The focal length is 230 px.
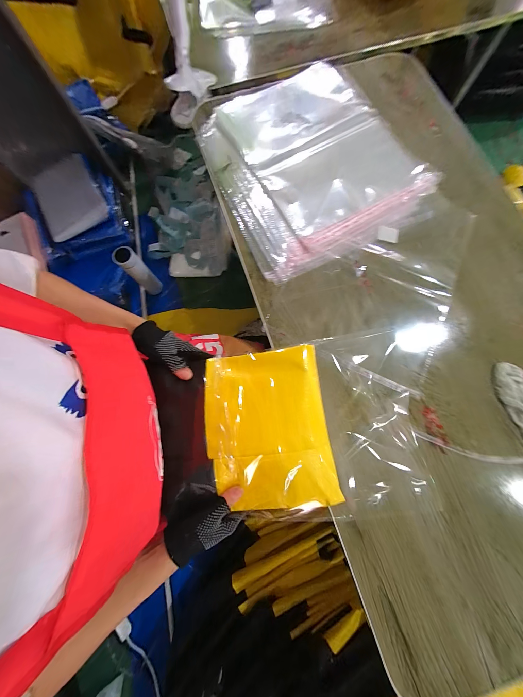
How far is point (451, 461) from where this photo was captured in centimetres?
37.3

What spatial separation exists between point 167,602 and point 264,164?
1.257m

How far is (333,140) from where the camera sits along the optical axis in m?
0.518

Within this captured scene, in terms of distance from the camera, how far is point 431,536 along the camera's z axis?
35.2 cm

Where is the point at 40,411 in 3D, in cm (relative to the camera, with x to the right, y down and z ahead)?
(-16.5, 4.7, 17.0)

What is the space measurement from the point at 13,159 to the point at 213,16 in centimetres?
84.8

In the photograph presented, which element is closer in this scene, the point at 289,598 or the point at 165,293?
the point at 289,598

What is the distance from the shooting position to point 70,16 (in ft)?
3.038

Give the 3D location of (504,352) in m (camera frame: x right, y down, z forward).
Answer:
(0.445, 0.008, 0.417)

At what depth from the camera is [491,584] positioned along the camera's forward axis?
339 mm

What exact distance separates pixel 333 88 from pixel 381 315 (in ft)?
2.093

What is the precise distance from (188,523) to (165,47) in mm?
1519

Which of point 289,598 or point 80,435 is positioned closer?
point 80,435

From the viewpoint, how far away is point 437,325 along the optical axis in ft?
1.400

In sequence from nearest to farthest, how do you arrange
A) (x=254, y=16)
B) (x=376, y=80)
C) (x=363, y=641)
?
(x=363, y=641) < (x=376, y=80) < (x=254, y=16)

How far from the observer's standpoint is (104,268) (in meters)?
0.904

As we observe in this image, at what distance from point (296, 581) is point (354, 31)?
147.6 cm

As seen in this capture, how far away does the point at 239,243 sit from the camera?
46.9cm

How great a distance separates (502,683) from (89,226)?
1.409m

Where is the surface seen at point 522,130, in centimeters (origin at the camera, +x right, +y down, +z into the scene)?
(132.1, -110.5, 115.7)

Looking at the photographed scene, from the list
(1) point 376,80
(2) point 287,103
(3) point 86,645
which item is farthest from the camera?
(1) point 376,80

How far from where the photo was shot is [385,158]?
499mm

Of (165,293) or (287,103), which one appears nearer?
(287,103)
